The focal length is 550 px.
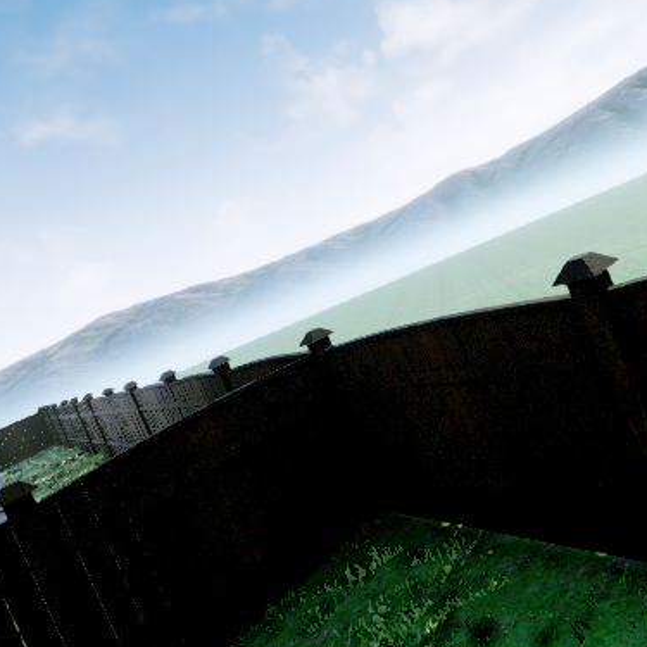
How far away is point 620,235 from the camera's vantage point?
61.7 ft

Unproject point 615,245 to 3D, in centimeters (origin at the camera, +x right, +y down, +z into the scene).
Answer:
(978, -258, 1697)

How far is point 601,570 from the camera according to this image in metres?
4.07

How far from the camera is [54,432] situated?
31.6m

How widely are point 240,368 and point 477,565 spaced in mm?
4617

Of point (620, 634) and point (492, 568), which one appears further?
point (492, 568)

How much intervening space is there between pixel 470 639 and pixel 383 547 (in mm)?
1797

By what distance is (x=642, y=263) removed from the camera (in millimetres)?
12924

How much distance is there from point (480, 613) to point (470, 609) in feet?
0.36

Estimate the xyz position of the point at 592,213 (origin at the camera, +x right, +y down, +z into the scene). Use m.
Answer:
(16.43, -6.69, 30.85)

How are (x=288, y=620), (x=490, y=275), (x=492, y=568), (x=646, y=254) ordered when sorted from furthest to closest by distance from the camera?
(x=490, y=275) → (x=646, y=254) → (x=288, y=620) → (x=492, y=568)

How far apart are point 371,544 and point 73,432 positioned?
2247 cm

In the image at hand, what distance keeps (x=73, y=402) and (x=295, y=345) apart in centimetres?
1189

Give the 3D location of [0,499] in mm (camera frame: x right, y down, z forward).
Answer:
(-2433, 1309, 4957)

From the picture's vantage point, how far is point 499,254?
103 ft

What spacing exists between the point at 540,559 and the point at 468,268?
93.1 feet

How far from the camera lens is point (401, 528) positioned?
6.15m

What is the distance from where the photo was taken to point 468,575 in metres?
4.84

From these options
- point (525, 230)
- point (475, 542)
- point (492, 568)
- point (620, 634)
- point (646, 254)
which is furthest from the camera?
point (525, 230)

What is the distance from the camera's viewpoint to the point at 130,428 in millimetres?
16391

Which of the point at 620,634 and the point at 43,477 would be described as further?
the point at 43,477

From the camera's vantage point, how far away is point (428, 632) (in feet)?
14.6
